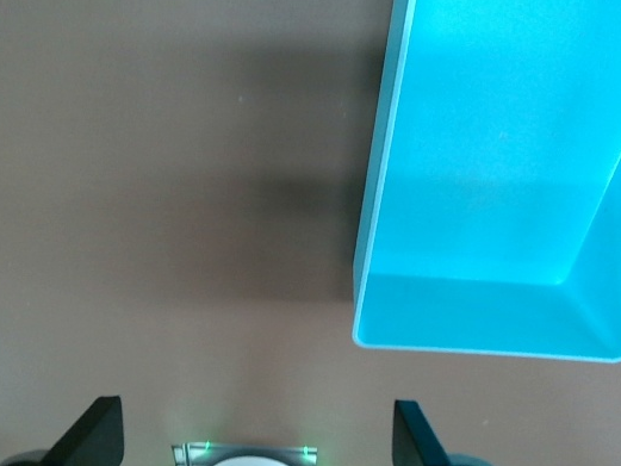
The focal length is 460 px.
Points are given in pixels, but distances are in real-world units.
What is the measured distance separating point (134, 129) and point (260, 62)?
0.12 metres

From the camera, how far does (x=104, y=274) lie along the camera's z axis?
1.546 feet

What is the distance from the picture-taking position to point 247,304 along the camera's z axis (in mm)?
492

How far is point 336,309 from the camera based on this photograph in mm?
497

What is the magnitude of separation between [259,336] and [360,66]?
0.30 metres

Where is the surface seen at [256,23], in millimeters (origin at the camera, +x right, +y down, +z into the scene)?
(-42, -163, 359)

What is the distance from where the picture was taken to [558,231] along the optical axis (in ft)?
1.48

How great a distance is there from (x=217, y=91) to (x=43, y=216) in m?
0.21

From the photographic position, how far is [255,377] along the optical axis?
546 millimetres

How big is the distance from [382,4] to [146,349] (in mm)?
428

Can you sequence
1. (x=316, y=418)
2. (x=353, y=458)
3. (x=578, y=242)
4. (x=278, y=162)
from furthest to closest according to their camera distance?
(x=353, y=458) → (x=316, y=418) → (x=578, y=242) → (x=278, y=162)

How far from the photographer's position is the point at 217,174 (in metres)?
0.42

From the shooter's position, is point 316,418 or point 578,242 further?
point 316,418

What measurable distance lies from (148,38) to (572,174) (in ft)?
1.26

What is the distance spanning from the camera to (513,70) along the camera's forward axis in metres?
0.38

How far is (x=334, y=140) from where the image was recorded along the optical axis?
0.41m

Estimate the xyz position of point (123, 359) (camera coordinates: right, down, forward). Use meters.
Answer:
(-0.221, 0.149, 0.530)

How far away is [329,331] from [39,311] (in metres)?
0.32

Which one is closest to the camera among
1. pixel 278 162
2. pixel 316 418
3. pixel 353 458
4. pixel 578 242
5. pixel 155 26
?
pixel 155 26

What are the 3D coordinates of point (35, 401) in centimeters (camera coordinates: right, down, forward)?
(-35.1, 21.4, 56.4)

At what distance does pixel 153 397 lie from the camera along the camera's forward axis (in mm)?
562

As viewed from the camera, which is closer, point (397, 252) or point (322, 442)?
point (397, 252)

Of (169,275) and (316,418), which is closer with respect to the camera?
(169,275)
